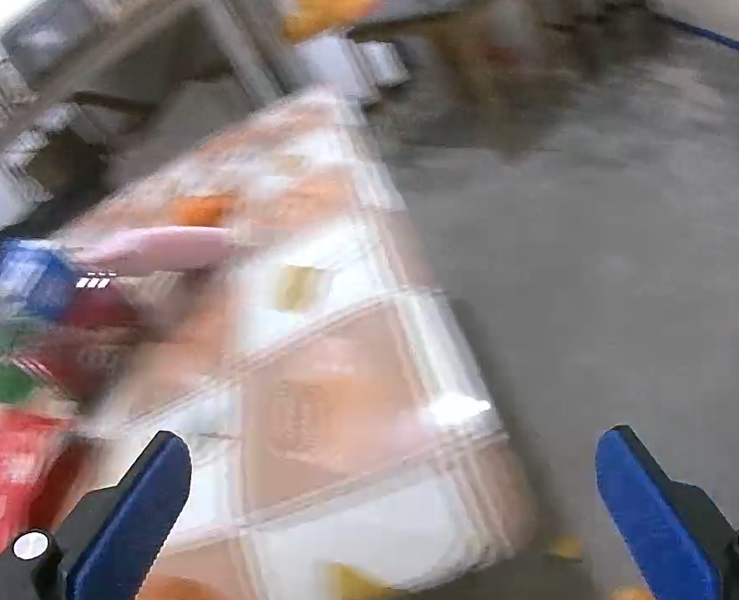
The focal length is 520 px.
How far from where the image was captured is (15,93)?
3.254 ft

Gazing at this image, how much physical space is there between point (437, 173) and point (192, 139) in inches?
33.11

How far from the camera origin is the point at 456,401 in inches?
8.13

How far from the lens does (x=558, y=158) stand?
3.703 ft

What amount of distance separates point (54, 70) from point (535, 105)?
4.230 feet

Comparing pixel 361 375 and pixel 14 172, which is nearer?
pixel 361 375

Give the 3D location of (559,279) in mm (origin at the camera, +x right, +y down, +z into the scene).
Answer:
(336, -37, 868)

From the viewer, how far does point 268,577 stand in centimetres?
18.9

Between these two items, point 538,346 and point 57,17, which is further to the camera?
point 57,17

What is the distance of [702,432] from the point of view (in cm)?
55.5

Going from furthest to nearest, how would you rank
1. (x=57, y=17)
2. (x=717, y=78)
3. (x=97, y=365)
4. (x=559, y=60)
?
(x=559, y=60), (x=717, y=78), (x=57, y=17), (x=97, y=365)

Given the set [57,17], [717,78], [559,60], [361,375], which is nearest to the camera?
[361,375]

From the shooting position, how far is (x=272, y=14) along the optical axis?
1.994 m

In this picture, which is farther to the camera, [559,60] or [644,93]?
[559,60]

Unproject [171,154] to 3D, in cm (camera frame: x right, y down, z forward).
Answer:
(-65.3, -47.4, 155.8)

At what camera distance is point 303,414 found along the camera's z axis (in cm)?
23.5

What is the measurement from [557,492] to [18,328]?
24.48 inches

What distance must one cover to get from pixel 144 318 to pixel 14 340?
0.108 meters

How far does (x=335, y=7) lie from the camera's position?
185.2cm

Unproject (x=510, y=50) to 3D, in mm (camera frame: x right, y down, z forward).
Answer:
(415, -748, 1370)

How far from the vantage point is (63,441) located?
0.308 meters

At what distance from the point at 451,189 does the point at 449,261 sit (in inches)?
10.56

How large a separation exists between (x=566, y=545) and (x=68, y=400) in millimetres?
561
